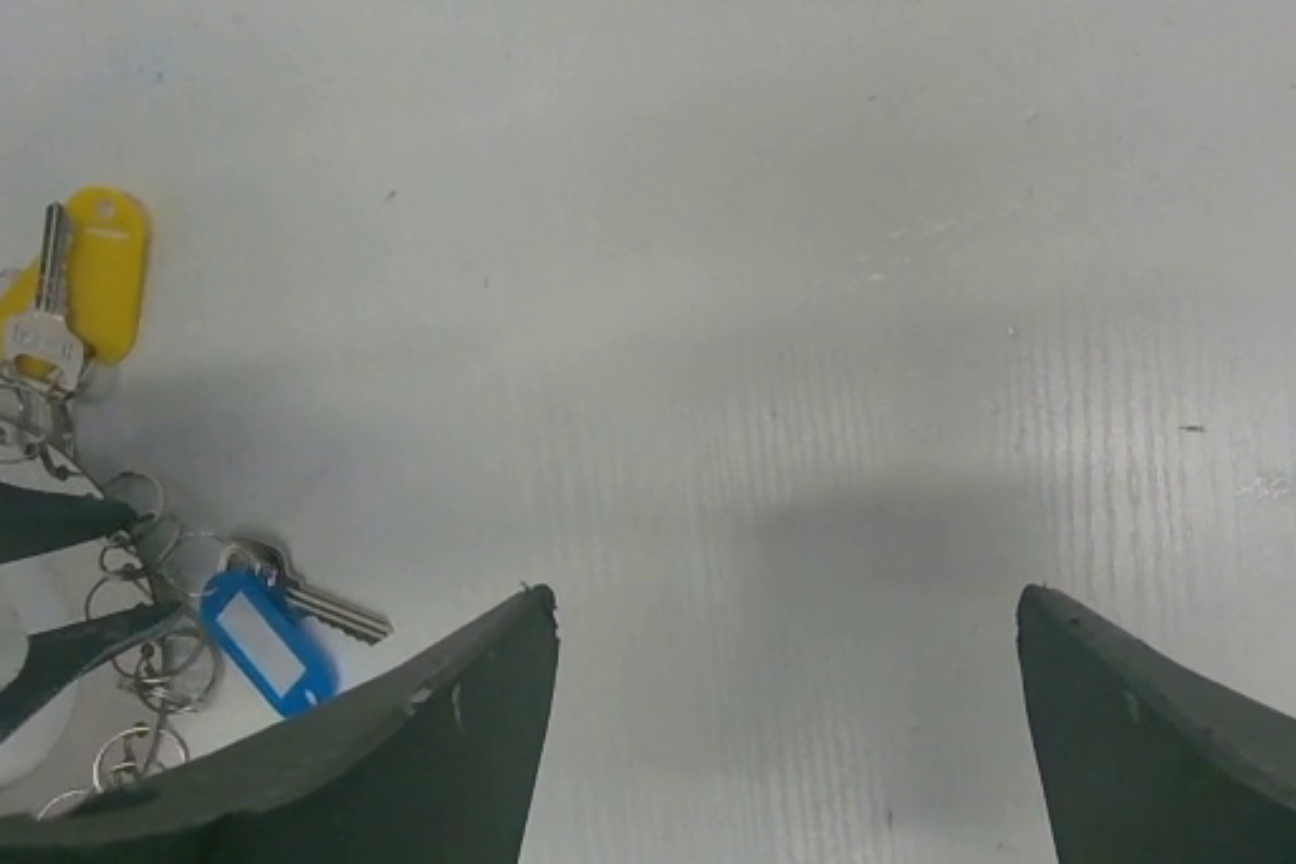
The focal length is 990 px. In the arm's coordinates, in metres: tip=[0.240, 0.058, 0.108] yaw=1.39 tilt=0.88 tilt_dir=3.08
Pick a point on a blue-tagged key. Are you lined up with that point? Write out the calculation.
Blue-tagged key: at (266, 640)
Where the gripper would land if lowered vertically: (848, 561)
Offset right in the picture ≈ -0.160 m
Offset up in the picture ≈ -0.022 m
Picture right, in the arm's axes = (cos(yaw), sin(yaw)) = (cos(1.39), sin(1.39)) = (0.180, 0.984)
Picture up, in the arm's axes = (-sin(yaw), cos(yaw)) = (-0.984, 0.180)
Move = offset right × picture right + offset up × picture up = -0.160 × (0.180, 0.984) + (-0.022) × (-0.984, 0.180) = (-0.007, -0.161) m
Target = tip + move = (0.240, 0.058) + (-0.007, -0.161) = (0.233, -0.103) m
Length of the move = √((-0.007)² + (-0.161)²) = 0.161 m
Lined up (within 0.02 m)? 0.161 ≥ 0.02, so no
